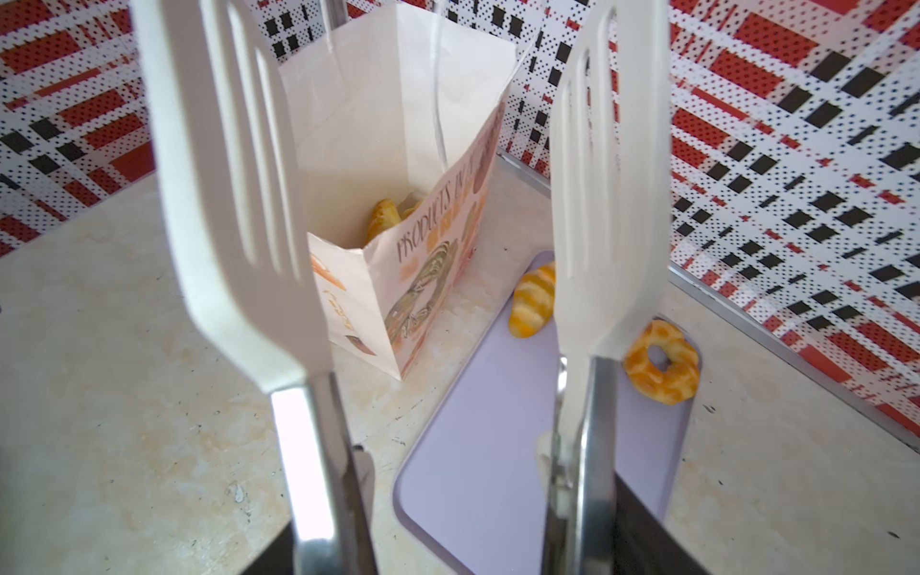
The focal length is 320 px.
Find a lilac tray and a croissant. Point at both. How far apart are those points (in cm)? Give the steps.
Lilac tray: at (488, 448), depth ≈ 36.8 cm
Croissant: at (532, 301), depth ≈ 41.7 cm
Offset in the image plane ≈ 16.6 cm
Depth offset = 41.7 - 36.8 = 4.9 cm
Total distance = sqrt(offset in the image plane^2 + depth offset^2) = sqrt(16.6^2 + 4.9^2) = 17.3 cm
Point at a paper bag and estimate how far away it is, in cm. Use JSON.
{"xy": [393, 125], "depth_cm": 34.7}
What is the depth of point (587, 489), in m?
0.065
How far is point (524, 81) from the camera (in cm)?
50.9
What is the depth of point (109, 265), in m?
0.408
